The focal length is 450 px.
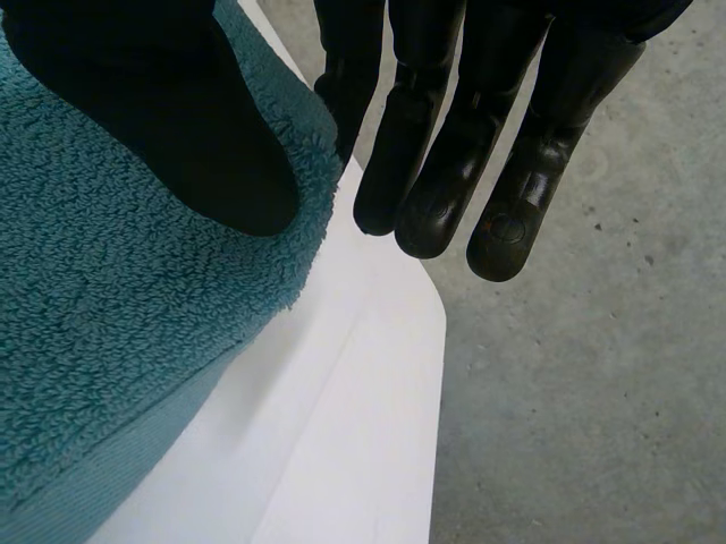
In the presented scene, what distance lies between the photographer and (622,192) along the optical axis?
1.667 feet

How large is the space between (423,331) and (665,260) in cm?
30.5

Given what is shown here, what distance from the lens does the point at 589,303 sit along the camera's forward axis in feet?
1.850

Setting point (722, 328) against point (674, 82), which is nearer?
point (674, 82)

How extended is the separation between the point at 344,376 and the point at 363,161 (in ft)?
1.040

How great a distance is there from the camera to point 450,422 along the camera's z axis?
0.676m

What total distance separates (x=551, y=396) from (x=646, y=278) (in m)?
0.204

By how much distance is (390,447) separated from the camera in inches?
13.36

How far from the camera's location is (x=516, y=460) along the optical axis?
2.224ft

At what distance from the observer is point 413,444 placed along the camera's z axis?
37.0cm

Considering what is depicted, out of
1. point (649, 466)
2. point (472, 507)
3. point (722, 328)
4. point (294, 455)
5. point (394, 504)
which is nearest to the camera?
point (294, 455)

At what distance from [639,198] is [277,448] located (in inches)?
19.05

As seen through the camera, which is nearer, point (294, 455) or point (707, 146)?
point (294, 455)

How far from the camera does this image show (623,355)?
0.579 m

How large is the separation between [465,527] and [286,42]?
0.790 m

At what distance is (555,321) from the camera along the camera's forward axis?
583 millimetres

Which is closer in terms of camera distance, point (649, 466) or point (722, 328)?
point (722, 328)

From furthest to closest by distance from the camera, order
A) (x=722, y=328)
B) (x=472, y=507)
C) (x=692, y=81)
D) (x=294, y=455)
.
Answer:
(x=472, y=507)
(x=722, y=328)
(x=692, y=81)
(x=294, y=455)

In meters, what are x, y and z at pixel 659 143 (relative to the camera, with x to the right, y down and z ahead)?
(0.327, -0.136, 0.482)

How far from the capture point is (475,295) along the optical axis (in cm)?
59.3

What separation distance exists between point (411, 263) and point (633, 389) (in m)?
0.349

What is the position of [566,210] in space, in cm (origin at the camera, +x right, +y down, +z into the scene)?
(24.7, -6.9, 52.9)

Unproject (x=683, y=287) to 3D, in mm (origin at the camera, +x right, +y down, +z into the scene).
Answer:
(390, 23, 532)
